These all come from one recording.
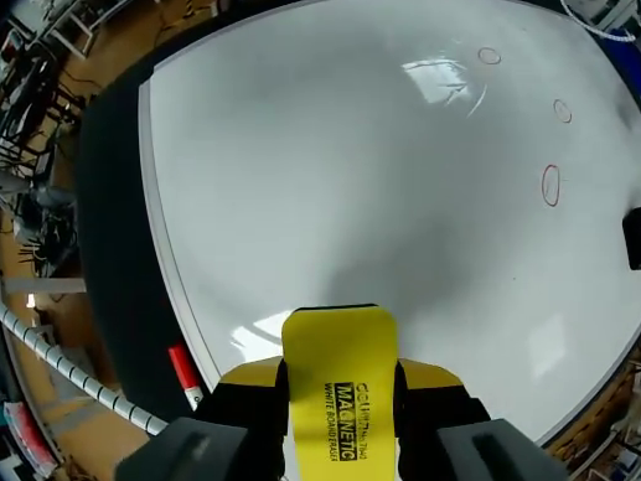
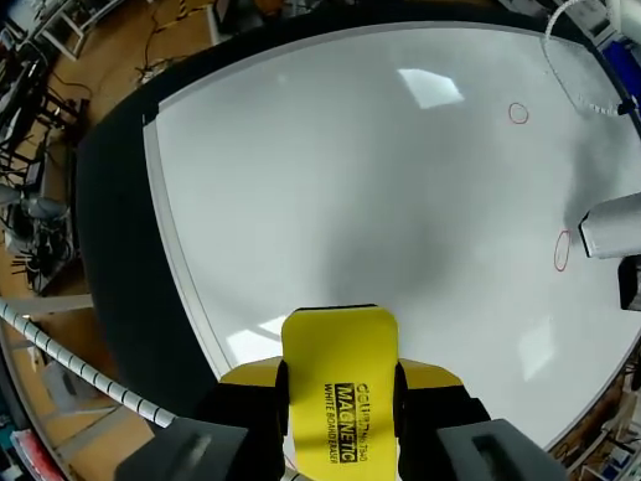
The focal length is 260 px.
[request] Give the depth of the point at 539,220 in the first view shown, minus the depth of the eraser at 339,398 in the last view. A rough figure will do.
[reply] 0.08 m
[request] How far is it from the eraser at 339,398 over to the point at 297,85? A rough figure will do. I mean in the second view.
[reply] 0.24 m
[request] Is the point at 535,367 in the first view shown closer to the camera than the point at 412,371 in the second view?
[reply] no
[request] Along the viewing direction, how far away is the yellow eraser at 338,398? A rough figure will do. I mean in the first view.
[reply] 0.09 m
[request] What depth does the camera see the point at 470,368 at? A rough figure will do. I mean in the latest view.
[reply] 0.18 m
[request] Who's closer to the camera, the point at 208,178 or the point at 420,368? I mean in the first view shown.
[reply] the point at 420,368
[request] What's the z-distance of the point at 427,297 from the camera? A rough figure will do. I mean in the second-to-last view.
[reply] 0.17 m
